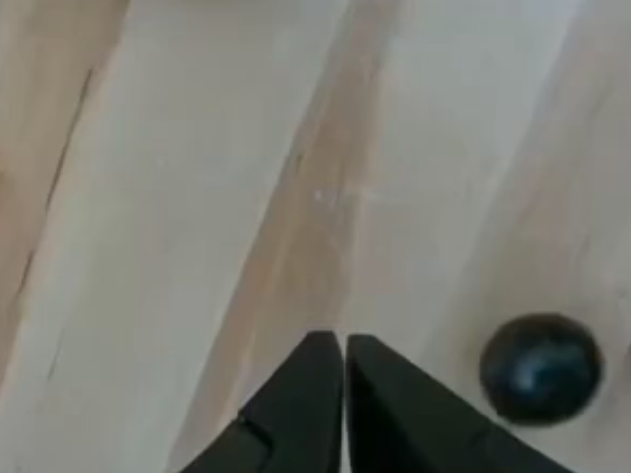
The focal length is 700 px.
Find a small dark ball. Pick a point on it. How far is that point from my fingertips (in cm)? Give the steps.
Where the fingertips would meet: at (343, 362), depth: about 11.0 cm
Small dark ball: at (543, 361), depth: about 16.6 cm
Forward = object depth - fingertip depth = 16.6 - 11.0 = 5.6 cm
Right of the fingertips: about 5.3 cm
Down from the fingertips: about 1.0 cm
Total distance = sqrt(forward^2 + right^2 + down^2) = sqrt(5.6^2 + 5.3^2 + 1.0^2) = 7.8 cm
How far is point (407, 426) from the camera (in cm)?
7.3
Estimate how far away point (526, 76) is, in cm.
16.6
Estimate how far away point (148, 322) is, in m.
0.175
